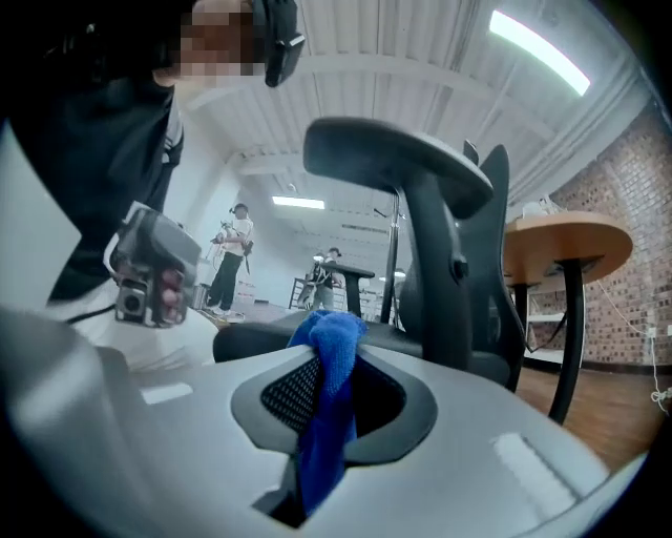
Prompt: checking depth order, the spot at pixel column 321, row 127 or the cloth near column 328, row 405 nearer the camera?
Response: The cloth near column 328, row 405

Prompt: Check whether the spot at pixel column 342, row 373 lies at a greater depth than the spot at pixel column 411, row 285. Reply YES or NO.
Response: NO

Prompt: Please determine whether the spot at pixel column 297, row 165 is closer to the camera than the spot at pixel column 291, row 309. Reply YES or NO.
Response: YES

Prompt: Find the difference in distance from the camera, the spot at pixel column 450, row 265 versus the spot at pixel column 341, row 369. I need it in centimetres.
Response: 4.6 cm

